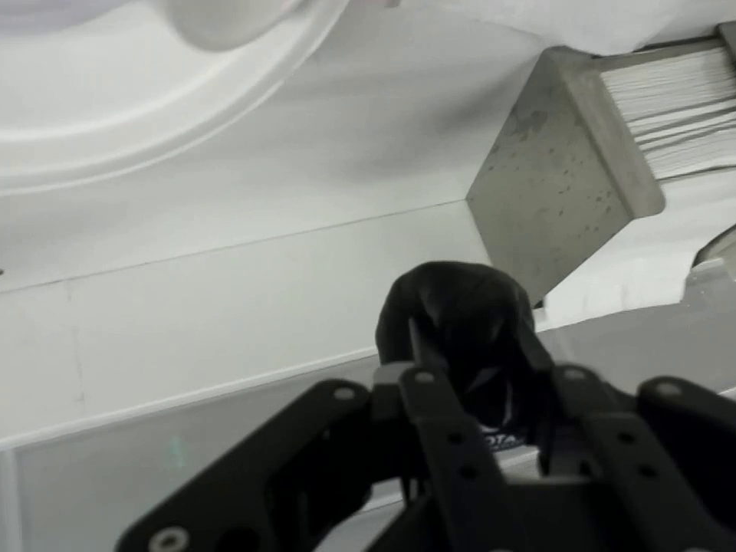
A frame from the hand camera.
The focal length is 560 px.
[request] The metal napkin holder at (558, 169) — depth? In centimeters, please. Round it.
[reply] 32 cm
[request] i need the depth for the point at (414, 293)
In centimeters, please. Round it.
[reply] 17 cm
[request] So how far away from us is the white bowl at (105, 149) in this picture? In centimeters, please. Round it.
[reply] 15 cm
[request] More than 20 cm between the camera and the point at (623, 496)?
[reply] no
